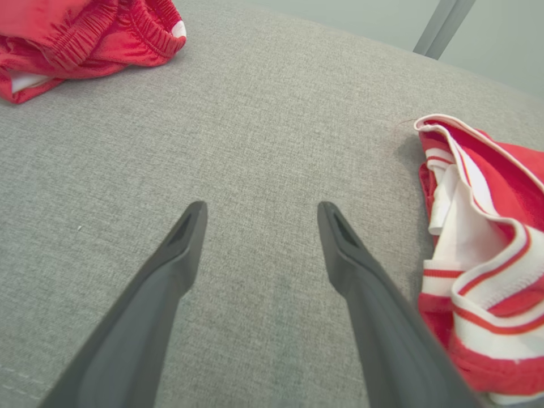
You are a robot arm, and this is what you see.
**I want the one farther from the camera, the point at x=490, y=69 or the point at x=473, y=159.**
The point at x=490, y=69

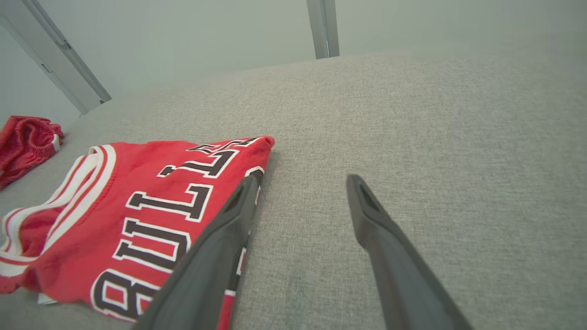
**I want the one farther from the camera, the point at x=167, y=79 or the point at x=446, y=107.**
The point at x=167, y=79

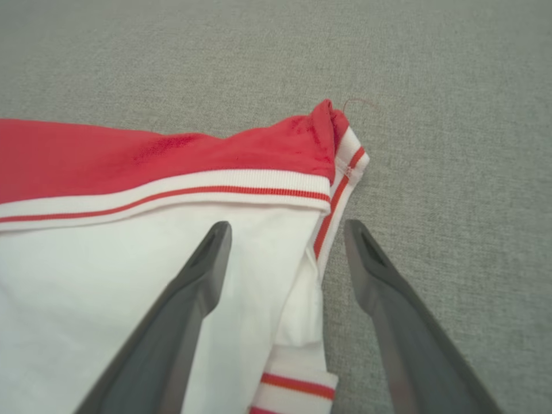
**I want the one farther from the camera, the point at x=388, y=319 or the point at x=369, y=363.**
The point at x=369, y=363

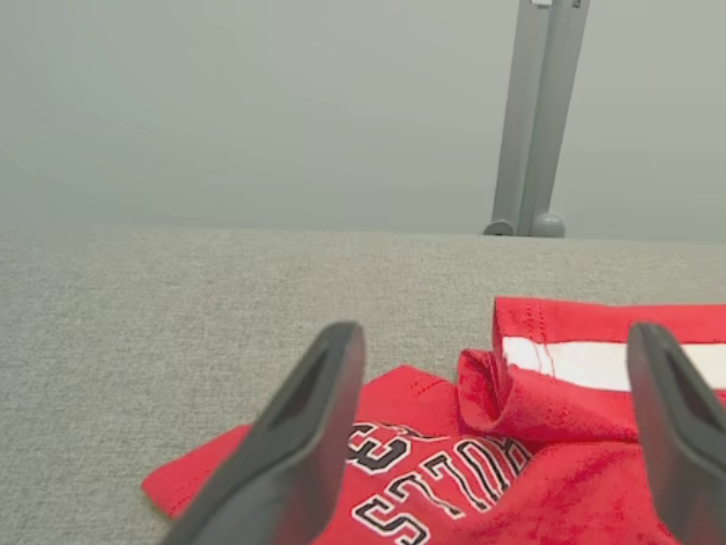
**I want the one farther from the camera, the point at x=173, y=146 or the point at x=143, y=302.**
The point at x=173, y=146

